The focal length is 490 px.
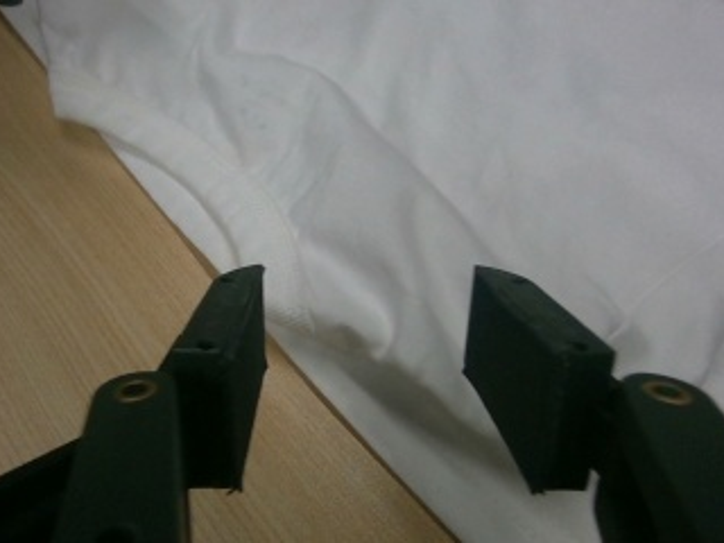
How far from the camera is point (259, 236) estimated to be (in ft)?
0.526

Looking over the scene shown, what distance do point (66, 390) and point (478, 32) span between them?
7.97 inches

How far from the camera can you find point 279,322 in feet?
0.481

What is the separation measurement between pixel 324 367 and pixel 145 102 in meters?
0.127

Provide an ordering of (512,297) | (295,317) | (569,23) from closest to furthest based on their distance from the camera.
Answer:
(512,297), (295,317), (569,23)

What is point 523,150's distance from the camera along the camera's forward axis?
181mm

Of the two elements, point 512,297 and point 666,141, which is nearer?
point 512,297

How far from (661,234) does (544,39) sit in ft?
0.310

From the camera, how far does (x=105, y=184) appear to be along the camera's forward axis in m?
0.169

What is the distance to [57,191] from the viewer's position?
16.7 centimetres

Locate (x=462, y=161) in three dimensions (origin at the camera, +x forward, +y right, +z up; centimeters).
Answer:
(17.8, 3.5, 3.9)

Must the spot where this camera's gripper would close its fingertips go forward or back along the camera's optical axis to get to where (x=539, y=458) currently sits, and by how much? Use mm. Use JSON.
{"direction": "back", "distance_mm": 35}

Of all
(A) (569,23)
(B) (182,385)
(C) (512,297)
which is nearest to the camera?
(B) (182,385)

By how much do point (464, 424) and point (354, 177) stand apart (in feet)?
0.292

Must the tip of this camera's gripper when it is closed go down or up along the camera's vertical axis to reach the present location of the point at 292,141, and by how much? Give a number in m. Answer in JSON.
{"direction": "up", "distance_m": 0.054}

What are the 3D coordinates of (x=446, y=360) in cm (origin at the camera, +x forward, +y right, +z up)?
(14.0, 2.3, -2.5)

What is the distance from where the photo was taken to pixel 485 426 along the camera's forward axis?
0.132 m

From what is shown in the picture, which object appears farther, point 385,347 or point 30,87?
point 30,87

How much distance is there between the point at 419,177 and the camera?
6.86 inches

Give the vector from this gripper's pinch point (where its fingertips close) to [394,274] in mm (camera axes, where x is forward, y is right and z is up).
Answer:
(42, 10, 5)

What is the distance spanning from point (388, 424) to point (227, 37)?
6.65 inches

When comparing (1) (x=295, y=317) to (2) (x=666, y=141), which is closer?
(1) (x=295, y=317)

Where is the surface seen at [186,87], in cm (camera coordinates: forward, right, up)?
(19.0, -7.0, 7.3)

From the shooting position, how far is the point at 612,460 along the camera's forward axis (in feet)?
0.229

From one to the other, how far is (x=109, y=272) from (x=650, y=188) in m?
0.184

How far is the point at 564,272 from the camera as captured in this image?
0.524 feet

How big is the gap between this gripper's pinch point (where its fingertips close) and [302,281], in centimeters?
4.3
